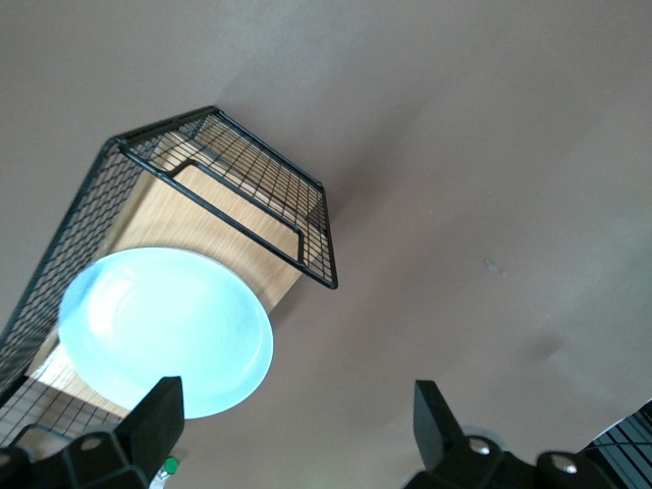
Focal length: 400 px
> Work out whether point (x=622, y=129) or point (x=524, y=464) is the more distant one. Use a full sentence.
As for point (x=622, y=129) and point (x=524, y=464), the farther away is point (x=622, y=129).
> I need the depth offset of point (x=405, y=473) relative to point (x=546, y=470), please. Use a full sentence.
Relative to the camera, point (x=405, y=473) is deeper than point (x=546, y=470) by 61.7 centimetres.
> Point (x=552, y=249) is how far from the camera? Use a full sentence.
The camera depth at point (x=552, y=249) is 53.5 centimetres.
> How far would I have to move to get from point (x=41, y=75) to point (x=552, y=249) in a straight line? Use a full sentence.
In the real scene, point (x=41, y=75) and point (x=552, y=249) are separated by 65.1 centimetres, point to point.
